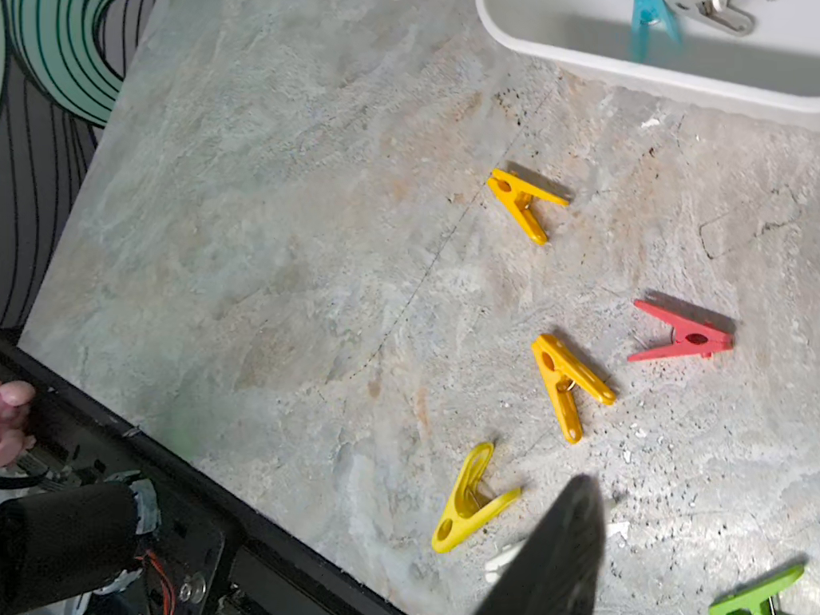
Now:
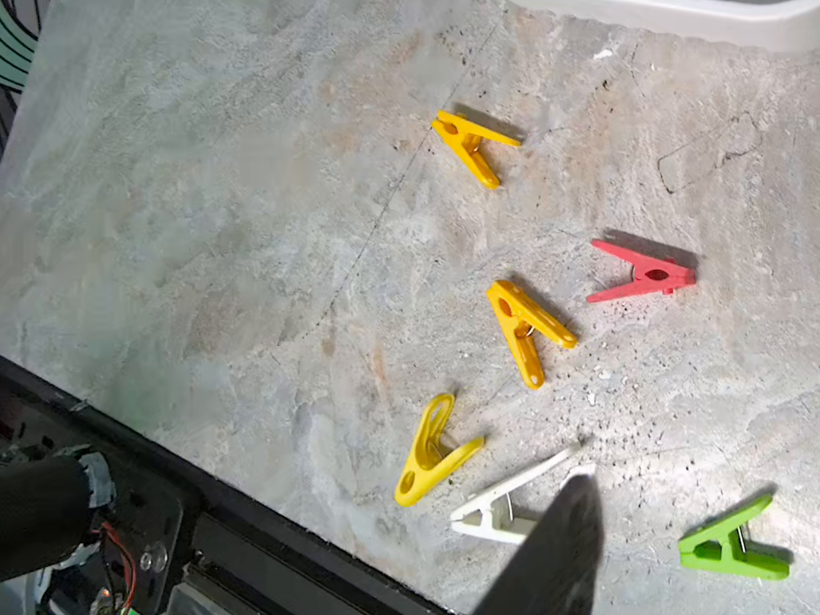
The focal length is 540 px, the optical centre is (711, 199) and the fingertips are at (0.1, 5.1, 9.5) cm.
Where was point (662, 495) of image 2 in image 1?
[693, 559]
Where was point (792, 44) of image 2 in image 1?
out of view
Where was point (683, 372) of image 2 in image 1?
[719, 435]
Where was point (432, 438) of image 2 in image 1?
[470, 486]
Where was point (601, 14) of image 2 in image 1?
[650, 88]
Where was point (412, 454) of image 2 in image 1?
[451, 501]
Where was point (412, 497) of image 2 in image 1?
[448, 545]
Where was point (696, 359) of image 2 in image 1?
[731, 423]
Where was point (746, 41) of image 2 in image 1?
[788, 120]
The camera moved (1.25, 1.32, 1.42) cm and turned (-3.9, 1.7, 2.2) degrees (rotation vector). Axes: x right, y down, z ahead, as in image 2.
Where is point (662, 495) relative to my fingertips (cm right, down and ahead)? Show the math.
In image 1: (693, 559)
Lens distortion: small
Without the rotation = (693, 559) rotated by (3.9, -1.7, -2.2) degrees = (691, 509)
Disparity in x = 691 - 662 = 29 px
Pixels from centre = 691 - 711 = -20 px
Depth = (focal length * move right - pixels from centre * move ahead) / disparity = (540 * 1.25 - (-20) * 1.42) / 29 = (675 - (-28.4)) / 29 = 703.4 / 29 = 24.3 cm
Right of the camera ≈ -2.2 cm
Down from the camera ≈ 12.5 cm
From the fingertips = (right, down, depth) - fingertips = (-2.2, 12.5, 24.3) - (0.1, 5.1, 9.5) = (-2.3, 7.4, 14.8) cm
Between the fingers? no
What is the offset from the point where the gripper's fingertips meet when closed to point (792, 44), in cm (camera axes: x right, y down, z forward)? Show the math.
In image 1: out of view, so can't triangulate
Estimated depth ≈ 23.1 cm
Right of the camera ≈ 3.4 cm
Down from the camera ≈ -6.2 cm
From the fingertips = (right, down, depth) - fingertips = (3.4, -6.2, 23.1) - (0.1, 5.1, 9.5) = (3.3, -11.3, 13.6) cm
Between the fingers? no
